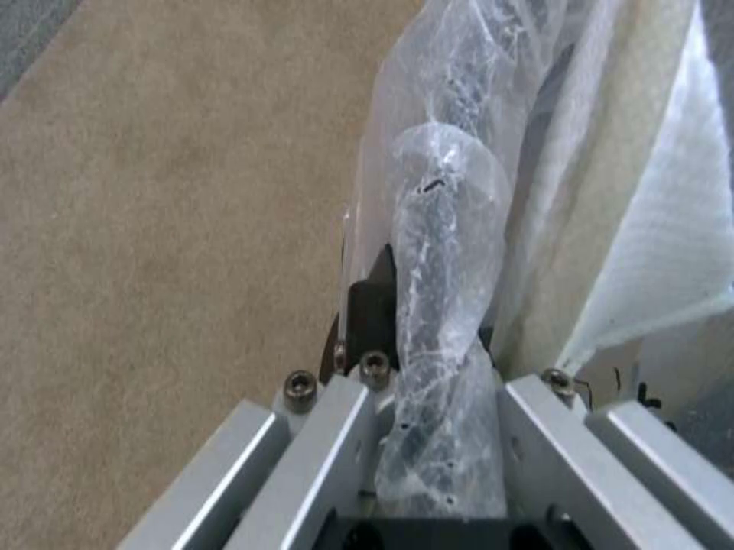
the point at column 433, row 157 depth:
0.102 meters
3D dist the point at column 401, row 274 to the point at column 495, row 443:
0.039 meters
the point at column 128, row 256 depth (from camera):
0.437 meters
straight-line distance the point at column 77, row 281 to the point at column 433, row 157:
0.474 meters
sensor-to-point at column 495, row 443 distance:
0.088 meters
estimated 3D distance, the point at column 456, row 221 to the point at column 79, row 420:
0.425 meters
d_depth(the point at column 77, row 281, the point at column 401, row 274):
0.318 meters
